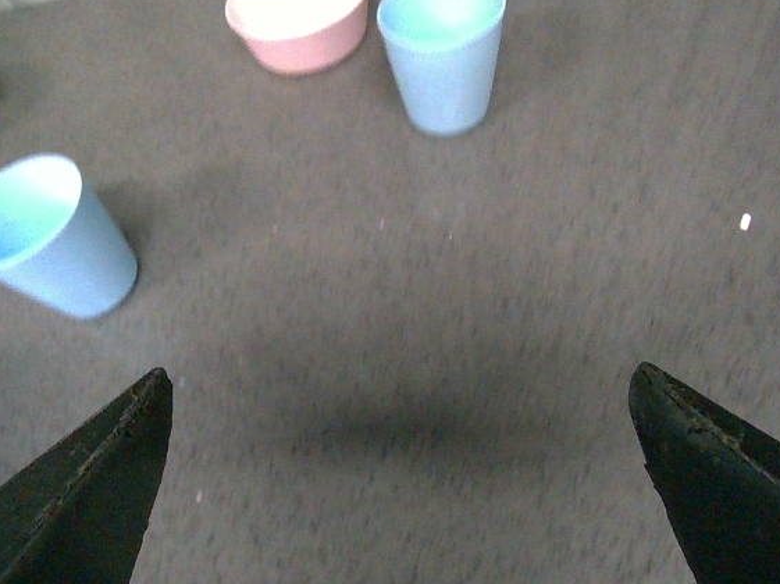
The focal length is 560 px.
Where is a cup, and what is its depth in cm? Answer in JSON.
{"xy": [67, 270], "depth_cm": 30.1}
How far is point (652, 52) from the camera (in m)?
0.384
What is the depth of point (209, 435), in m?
0.289
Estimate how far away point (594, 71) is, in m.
0.384
